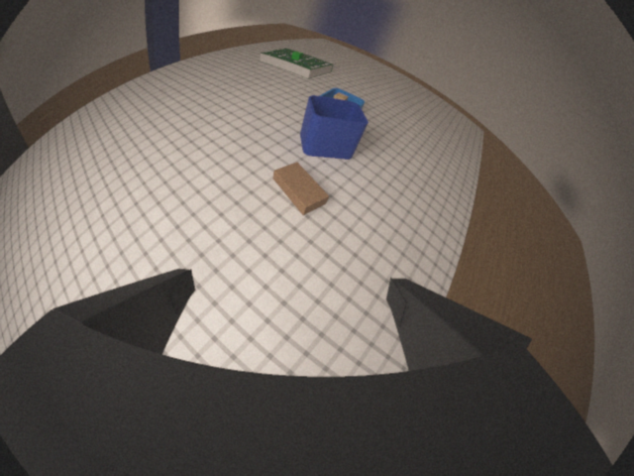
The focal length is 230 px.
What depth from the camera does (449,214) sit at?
0.442 meters

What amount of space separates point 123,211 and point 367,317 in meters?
0.403

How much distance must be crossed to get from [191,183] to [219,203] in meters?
0.067

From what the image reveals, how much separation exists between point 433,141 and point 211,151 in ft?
1.985

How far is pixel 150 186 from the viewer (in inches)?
12.20

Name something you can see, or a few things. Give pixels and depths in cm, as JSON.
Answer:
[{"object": "box", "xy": [300, 187], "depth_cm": 34.8}, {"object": "block", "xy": [297, 56], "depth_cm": 60.7}, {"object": "bin", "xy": [332, 131], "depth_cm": 37.5}]

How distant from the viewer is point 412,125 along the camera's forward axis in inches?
24.21

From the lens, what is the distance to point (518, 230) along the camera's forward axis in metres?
1.815

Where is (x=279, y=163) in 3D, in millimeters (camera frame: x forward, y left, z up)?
(395, 66, 133)

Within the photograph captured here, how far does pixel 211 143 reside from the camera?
385 mm

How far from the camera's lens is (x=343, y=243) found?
1.123ft

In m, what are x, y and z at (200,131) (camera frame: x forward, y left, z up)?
(0.397, 0.237, 0.216)

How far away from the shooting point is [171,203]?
306 millimetres

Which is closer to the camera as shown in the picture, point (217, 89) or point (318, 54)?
point (217, 89)

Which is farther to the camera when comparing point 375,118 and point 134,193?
point 375,118

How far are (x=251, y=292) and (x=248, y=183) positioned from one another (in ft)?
0.579

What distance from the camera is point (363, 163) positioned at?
1.474ft

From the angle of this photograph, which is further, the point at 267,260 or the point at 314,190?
the point at 314,190
